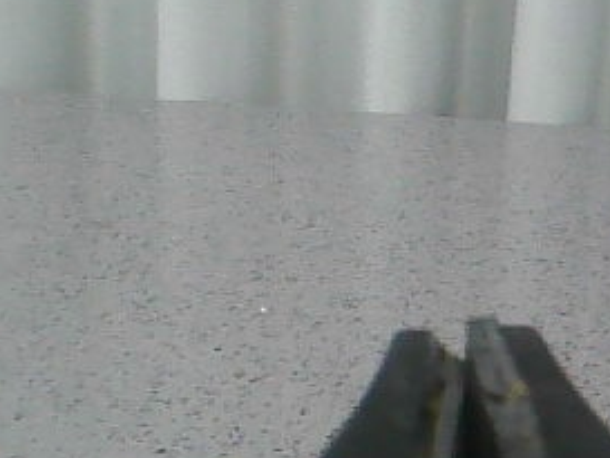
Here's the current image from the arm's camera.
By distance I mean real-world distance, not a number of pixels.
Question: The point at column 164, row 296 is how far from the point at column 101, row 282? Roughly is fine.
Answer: 3 cm

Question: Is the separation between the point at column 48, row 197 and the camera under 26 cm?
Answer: No

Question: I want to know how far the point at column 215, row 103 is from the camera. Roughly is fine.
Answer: 72 cm

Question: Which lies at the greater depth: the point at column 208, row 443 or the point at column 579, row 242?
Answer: The point at column 579, row 242

